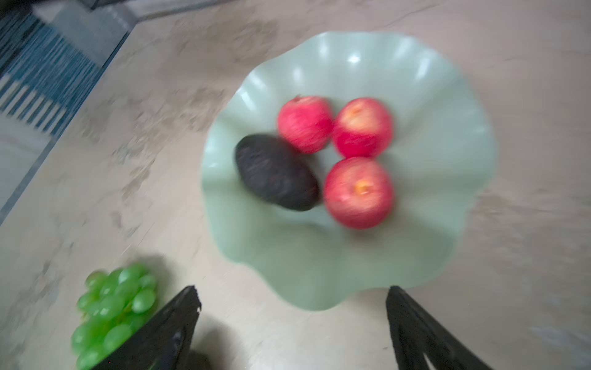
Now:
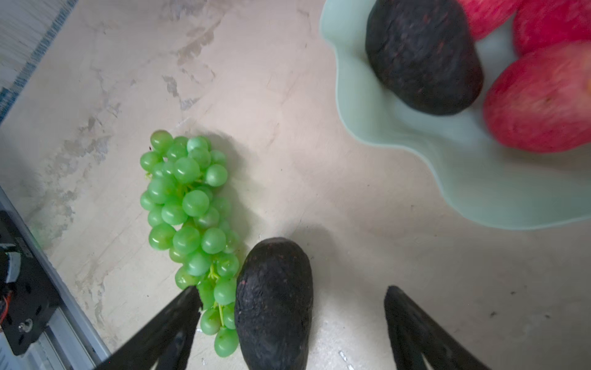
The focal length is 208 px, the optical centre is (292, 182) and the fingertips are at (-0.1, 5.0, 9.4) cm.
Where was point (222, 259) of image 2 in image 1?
out of view
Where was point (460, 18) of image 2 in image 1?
[281, 156]
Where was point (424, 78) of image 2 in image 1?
[273, 196]
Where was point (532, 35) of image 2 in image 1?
[339, 149]
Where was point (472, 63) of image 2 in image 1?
[302, 178]
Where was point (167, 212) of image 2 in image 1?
[92, 353]
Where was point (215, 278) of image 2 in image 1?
out of view
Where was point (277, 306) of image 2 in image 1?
out of view
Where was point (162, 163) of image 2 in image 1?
[97, 301]
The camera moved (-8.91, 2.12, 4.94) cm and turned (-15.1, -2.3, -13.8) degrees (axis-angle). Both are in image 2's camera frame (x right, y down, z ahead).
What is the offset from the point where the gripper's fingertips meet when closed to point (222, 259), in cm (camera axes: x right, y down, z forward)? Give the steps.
Match in image 1: out of view, so can't triangulate
Depth ≈ 16.8 cm
Right of the camera ≈ -5.6 cm
Down from the camera ≈ 5.8 cm
From the fingertips = (right, down, depth) − fingertips = (-5.6, 5.8, 16.8) − (-0.1, 5.0, 9.4) = (-5.5, 0.8, 7.4) cm
Would closing now pinch that exact spot? no
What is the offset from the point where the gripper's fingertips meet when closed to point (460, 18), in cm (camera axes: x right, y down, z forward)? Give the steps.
Match in image 1: (281, 156)
Lens distortion: small
With the camera's turn undone = (281, 156) rotated by (15.1, 2.3, 13.8) degrees = (303, 97)
Disparity in x = 303 − 460 = -157 px
Pixels from centre = 303 − 292 = 11 px
Depth = (focal length × move right − pixels from centre × move ahead) / disparity = (208 × (-8.91) − 11 × 4.94) / (-157) = (-1853.28 − 54.34) / (-157) = -1907.62 / (-157) = 12.2 cm
Right of the camera ≈ 9.9 cm
Down from the camera ≈ -9.1 cm
From the fingertips = (right, down, depth) − fingertips = (9.9, -9.1, 12.2) − (-0.1, 5.0, 9.4) = (10.0, -14.1, 2.8) cm
Would closing now pinch that exact spot? no
